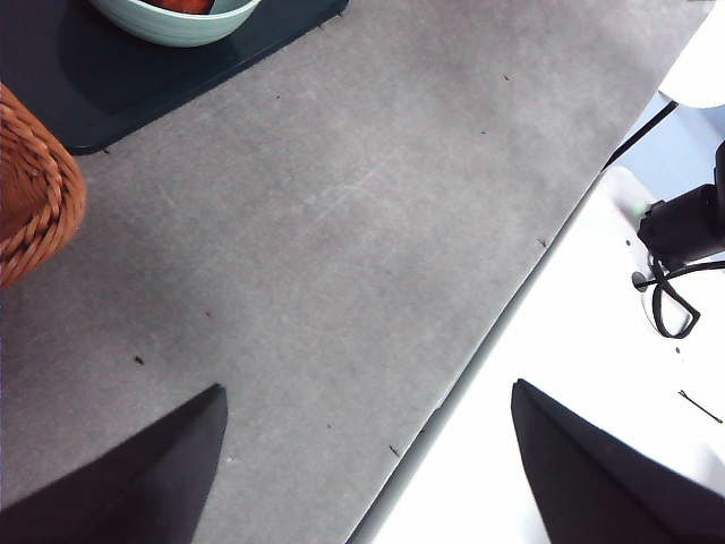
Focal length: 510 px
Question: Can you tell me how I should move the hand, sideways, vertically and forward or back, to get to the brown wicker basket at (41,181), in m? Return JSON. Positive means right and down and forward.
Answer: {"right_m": -0.144, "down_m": -0.029, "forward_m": 0.119}

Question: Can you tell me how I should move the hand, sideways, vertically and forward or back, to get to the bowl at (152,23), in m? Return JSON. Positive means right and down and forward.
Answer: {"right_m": -0.125, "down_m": -0.101, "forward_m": 0.218}

